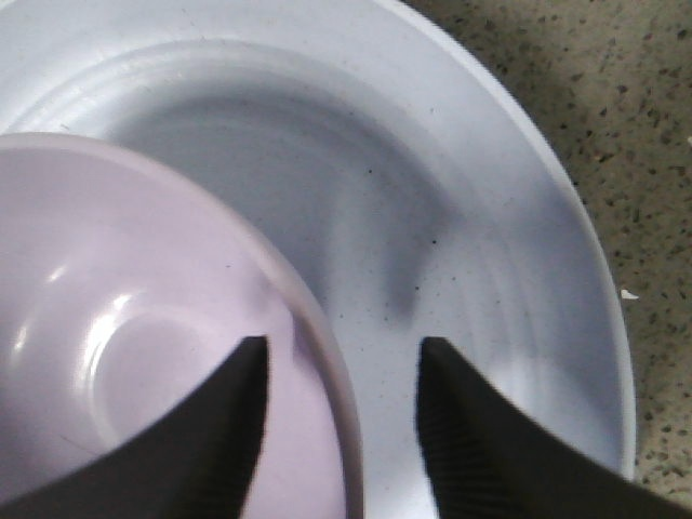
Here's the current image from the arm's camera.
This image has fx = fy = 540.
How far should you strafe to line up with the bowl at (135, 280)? Should be 6.0 cm left.
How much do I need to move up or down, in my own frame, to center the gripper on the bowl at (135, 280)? Offset is 0.5 cm up.
